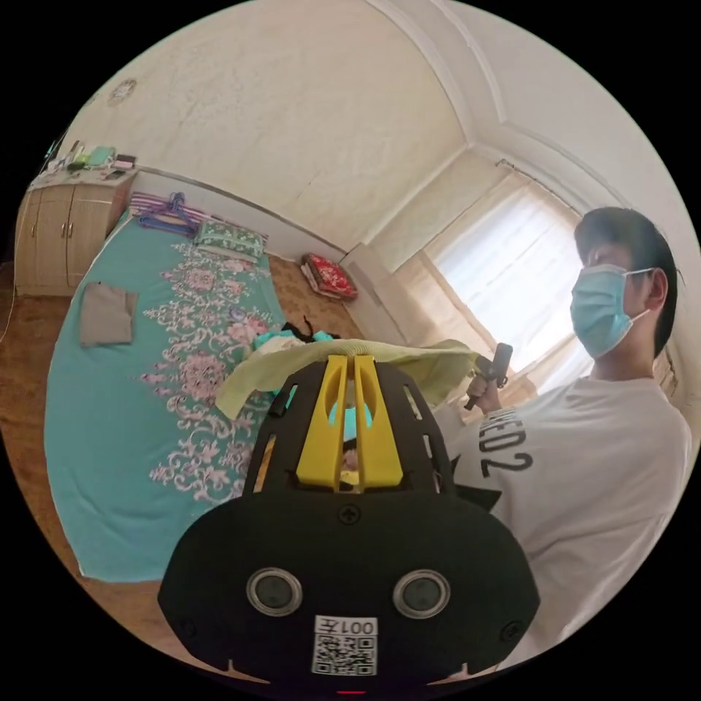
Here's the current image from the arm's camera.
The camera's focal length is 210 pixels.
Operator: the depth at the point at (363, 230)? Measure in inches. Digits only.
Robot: 80.1
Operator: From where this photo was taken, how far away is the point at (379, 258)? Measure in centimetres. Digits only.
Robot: 198.8
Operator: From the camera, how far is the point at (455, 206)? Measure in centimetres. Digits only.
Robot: 155.1
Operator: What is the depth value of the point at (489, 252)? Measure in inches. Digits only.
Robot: 53.9
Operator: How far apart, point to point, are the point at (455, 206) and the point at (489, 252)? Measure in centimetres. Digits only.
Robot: 64.9
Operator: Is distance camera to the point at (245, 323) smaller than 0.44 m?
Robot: nope
